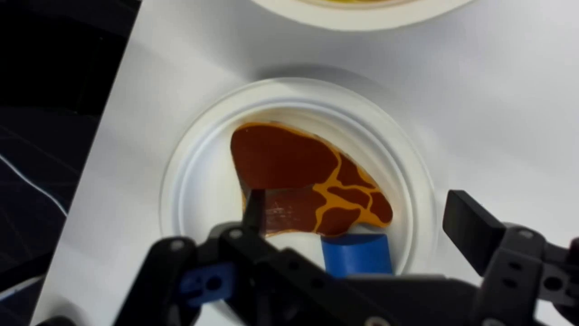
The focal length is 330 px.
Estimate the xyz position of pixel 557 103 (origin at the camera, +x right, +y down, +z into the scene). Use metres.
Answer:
(0.126, -0.029, 0.158)

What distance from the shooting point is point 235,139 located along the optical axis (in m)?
0.161

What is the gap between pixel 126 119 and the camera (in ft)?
0.629

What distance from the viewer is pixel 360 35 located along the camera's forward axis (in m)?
0.166

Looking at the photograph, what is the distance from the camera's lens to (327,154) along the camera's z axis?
156 mm

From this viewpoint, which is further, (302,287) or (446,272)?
(446,272)

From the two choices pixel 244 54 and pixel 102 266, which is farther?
pixel 102 266

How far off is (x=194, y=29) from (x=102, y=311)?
0.185m

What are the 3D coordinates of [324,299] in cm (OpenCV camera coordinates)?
(0.7, 3.2, 7.8)

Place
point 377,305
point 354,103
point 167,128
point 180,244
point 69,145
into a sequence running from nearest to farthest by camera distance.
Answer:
point 377,305
point 180,244
point 354,103
point 167,128
point 69,145

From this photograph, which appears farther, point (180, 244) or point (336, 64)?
point (336, 64)

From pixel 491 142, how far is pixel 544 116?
26mm

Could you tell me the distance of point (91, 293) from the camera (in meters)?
0.214

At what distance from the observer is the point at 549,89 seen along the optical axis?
0.516 ft

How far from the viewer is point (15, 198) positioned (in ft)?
3.462

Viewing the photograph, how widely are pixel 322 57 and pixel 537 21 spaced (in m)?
0.100

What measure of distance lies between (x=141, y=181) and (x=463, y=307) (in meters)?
0.175

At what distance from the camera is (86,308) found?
21.6 centimetres

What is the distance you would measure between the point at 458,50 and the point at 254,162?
11.3 centimetres

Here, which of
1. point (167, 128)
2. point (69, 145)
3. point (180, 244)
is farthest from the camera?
point (69, 145)

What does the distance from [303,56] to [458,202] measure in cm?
10.2

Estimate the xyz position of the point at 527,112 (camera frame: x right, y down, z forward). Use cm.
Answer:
(11.3, -2.5, 16.0)

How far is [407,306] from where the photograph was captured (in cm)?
8.5
